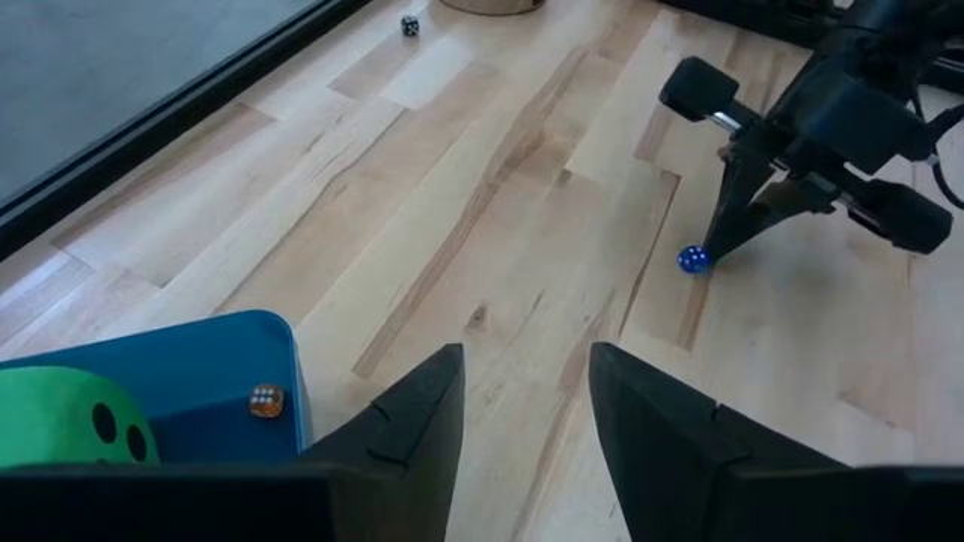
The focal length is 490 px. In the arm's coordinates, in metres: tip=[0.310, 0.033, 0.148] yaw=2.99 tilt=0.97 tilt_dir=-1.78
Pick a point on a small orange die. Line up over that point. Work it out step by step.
Small orange die: pixel (265, 405)
Going straight down, the gripper lands at: (480, 502)
Gap right in the picture: about -0.113 m
Gap up in the picture: about 0.042 m
Picture right, in the arm's axes = (cos(yaw), sin(yaw)) = (cos(2.99), sin(2.99)) = (-0.989, 0.151)
Picture up, in the arm's axes = (-sin(yaw), cos(yaw)) = (-0.151, -0.989)
Move = gap right * picture right + gap up * picture up = -0.113 * (-0.989, 0.151) + 0.042 * (-0.151, -0.989) = (0.105, -0.059) m
Goal = tip + move = (0.310, 0.033) + (0.105, -0.059) = (0.415, -0.026) m
Length of the move = sqrt(0.105^2 + (-0.059)^2) = 0.120 m
Already lined up (within 0.02 m)? 0.120 >= 0.02, so no
